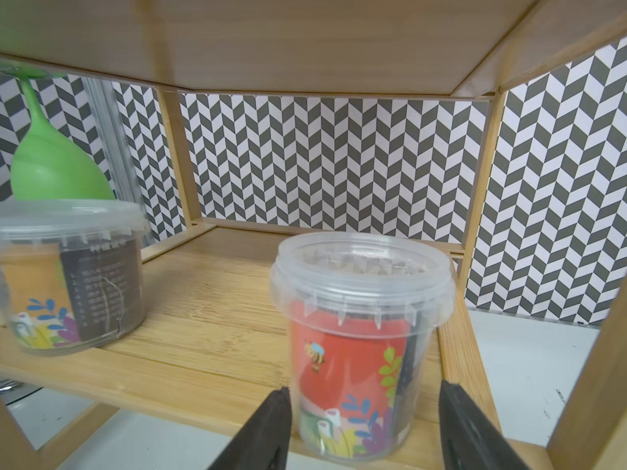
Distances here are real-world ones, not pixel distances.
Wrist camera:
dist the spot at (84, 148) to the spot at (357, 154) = 542 mm.
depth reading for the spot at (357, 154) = 469 mm.
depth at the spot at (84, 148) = 597 mm.
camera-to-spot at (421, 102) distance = 407 mm.
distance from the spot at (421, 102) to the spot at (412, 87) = 248 mm.
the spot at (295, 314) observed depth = 86 mm.
